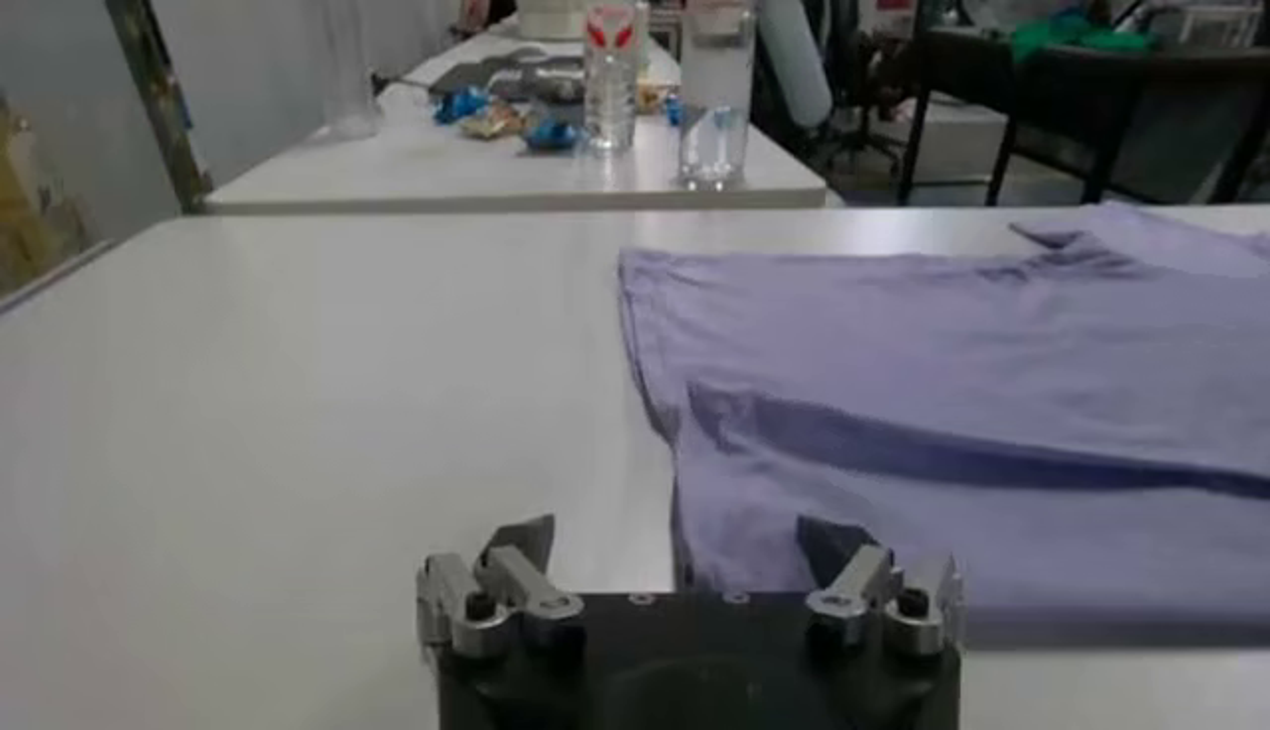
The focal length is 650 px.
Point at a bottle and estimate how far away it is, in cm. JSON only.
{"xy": [610, 42], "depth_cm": 69.8}
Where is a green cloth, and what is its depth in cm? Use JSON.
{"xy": [1028, 44], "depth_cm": 212.6}
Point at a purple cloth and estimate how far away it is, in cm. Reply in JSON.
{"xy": [1003, 409], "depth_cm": 30.4}
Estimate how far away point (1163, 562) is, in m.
0.225
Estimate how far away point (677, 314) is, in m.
0.386
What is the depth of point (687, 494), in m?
0.246
